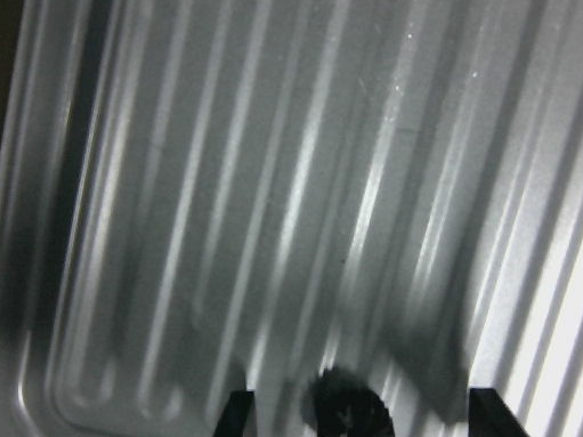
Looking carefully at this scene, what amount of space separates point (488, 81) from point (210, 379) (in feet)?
0.380

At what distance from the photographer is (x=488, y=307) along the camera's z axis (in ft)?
0.497

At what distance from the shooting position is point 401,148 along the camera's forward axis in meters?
0.147

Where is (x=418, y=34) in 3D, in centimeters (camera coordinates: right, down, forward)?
(3.4, -5.0, 14.2)

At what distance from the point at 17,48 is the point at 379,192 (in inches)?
3.99

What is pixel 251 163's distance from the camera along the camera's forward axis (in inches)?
5.84

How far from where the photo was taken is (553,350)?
0.153m

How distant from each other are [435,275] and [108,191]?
3.74 inches

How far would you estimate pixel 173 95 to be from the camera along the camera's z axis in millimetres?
147

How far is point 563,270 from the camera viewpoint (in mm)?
149

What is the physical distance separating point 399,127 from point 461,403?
0.076 m

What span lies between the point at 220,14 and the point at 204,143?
0.113 ft

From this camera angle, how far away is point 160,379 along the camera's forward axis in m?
0.157

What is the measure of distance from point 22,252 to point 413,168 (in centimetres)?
10.9

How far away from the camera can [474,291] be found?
151 mm

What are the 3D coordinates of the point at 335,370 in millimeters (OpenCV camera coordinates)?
(13, 45, 155)

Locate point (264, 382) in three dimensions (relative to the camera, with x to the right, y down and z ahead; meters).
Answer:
(-0.008, 0.048, 0.157)

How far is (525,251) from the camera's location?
149 mm
